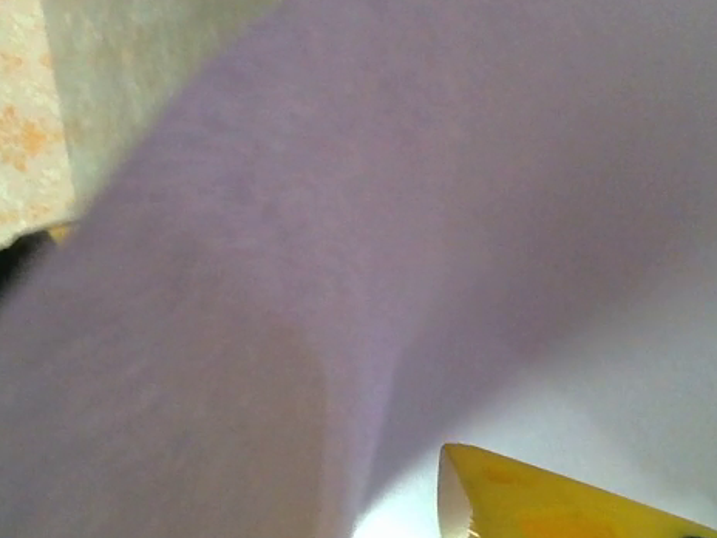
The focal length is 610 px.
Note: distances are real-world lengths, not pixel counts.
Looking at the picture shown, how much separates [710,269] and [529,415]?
48mm

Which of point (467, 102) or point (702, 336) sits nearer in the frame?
point (702, 336)

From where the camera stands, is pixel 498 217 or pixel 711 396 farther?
pixel 498 217

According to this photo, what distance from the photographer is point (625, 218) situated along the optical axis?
0.317ft

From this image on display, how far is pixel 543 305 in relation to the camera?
0.11 m

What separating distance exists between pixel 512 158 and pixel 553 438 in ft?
0.18

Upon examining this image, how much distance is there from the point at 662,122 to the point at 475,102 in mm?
33

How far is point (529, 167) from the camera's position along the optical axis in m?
0.11

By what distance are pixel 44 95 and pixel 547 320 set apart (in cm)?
57.6

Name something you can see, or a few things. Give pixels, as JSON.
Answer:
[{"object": "paper", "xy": [314, 190]}]

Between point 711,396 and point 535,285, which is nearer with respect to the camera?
point 711,396

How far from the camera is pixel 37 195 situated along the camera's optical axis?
1.893ft

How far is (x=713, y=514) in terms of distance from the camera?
0.298 ft

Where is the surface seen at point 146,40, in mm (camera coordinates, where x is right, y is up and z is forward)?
(-96, 103, 267)

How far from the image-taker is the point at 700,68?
81 mm

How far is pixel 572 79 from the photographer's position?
0.312ft

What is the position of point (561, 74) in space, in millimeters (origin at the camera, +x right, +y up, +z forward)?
(33, 31, 96)

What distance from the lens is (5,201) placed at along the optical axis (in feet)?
1.85
